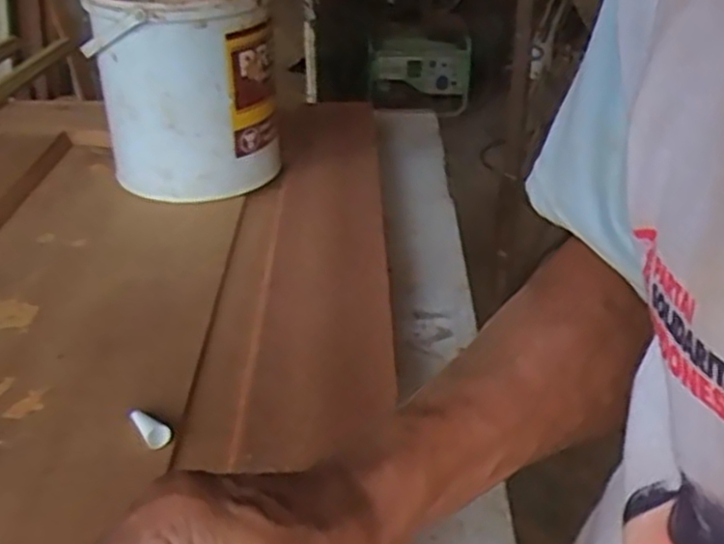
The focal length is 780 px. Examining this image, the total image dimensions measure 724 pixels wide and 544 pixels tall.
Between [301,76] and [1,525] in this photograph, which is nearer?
[1,525]

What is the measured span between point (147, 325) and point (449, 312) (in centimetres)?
24.5

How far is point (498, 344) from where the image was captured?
0.383m

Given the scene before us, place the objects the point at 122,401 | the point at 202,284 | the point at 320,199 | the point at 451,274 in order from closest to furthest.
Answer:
the point at 122,401 < the point at 202,284 < the point at 451,274 < the point at 320,199

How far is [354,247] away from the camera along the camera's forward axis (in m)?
0.686

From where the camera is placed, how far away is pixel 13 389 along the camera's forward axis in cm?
50.5

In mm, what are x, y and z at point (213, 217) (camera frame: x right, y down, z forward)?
(-142, -52, 738)

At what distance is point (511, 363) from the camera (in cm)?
37.2

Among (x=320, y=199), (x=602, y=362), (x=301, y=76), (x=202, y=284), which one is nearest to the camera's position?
(x=602, y=362)

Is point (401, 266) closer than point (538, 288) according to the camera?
No

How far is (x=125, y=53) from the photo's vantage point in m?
0.683

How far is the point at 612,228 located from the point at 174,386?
29.9cm

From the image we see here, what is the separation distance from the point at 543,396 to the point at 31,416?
1.039 ft

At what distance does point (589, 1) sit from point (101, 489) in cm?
184.0

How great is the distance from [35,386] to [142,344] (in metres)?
0.078

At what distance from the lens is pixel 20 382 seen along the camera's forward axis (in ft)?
1.678

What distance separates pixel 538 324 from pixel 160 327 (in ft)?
0.998

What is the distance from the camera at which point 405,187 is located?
0.839 m

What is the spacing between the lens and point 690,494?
308 millimetres

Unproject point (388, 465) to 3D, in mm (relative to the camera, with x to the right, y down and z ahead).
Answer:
(11, 80, 323)

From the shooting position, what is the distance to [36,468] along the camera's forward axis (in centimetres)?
44.7

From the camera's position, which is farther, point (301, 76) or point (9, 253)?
point (301, 76)

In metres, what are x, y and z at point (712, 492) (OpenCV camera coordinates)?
(0.125, 0.079, 0.283)
